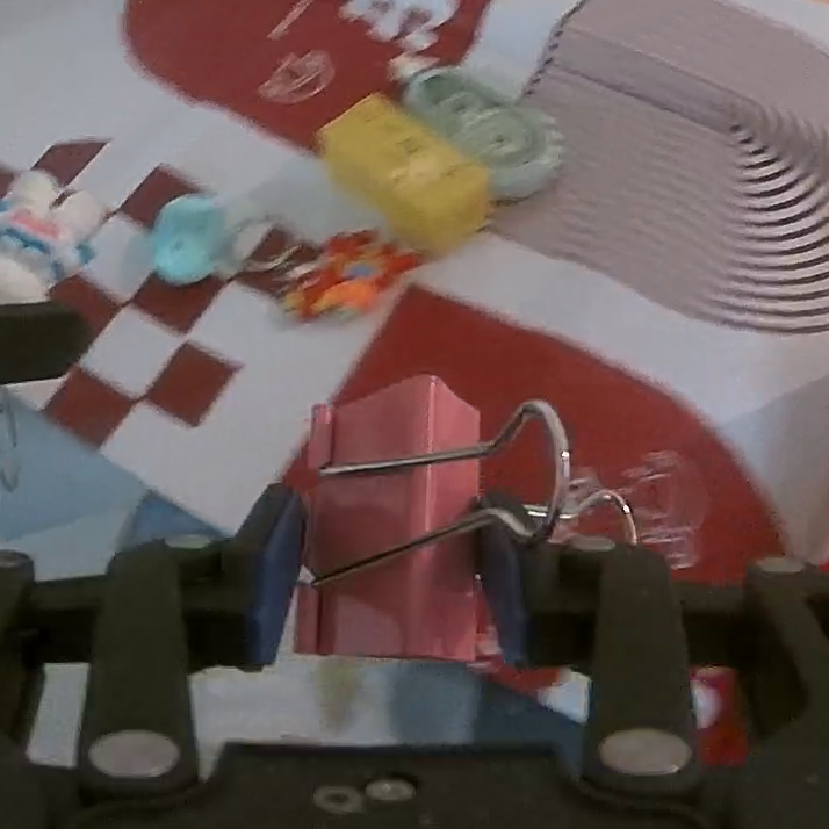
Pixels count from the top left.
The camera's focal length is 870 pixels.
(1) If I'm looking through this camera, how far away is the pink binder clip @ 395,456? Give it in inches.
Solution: 5 inches
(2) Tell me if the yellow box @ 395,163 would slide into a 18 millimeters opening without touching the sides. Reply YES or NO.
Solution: NO
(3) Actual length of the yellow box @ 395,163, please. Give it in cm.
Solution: 8 centimeters
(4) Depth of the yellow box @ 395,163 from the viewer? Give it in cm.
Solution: 36 centimeters
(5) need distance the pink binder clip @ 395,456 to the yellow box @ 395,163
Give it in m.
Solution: 0.24 meters
